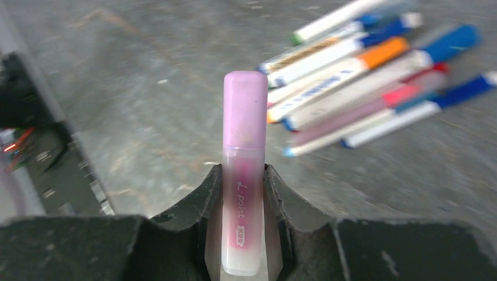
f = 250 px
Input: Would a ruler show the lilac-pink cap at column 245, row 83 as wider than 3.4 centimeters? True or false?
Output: false
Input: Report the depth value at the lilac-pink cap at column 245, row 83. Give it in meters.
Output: Maybe 0.130 meters.
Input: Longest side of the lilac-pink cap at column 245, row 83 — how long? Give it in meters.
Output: Roughly 0.039 meters at its longest.
